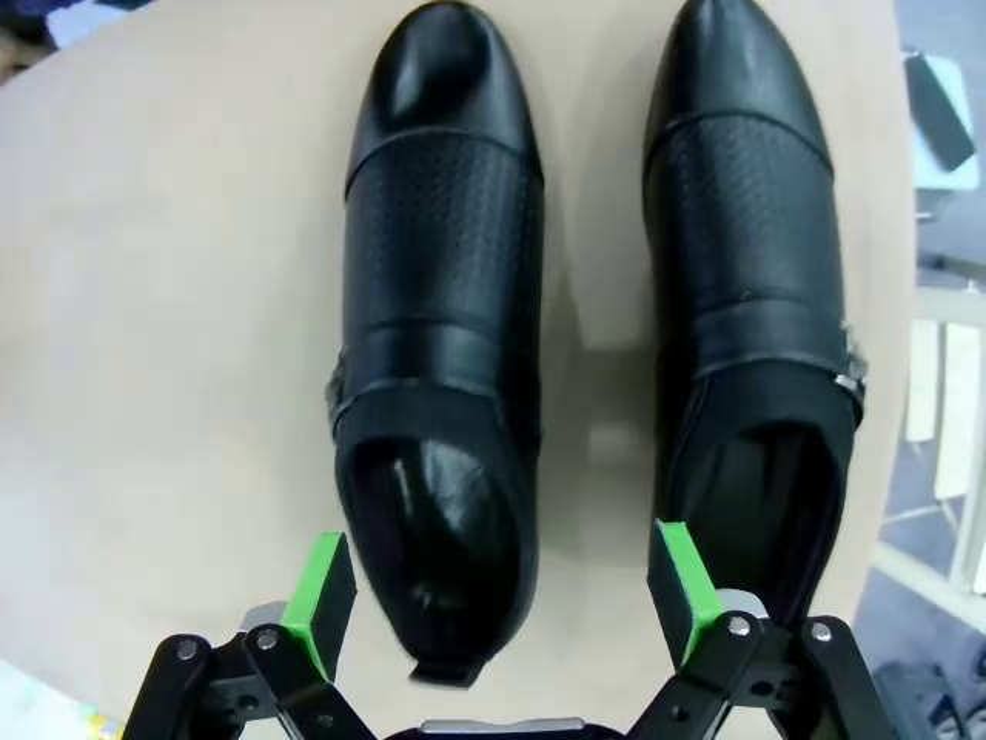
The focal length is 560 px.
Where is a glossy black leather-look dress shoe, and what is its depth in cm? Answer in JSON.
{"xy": [436, 386], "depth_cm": 17.3}
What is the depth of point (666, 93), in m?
0.194
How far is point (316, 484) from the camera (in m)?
0.286
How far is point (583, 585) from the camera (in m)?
0.282
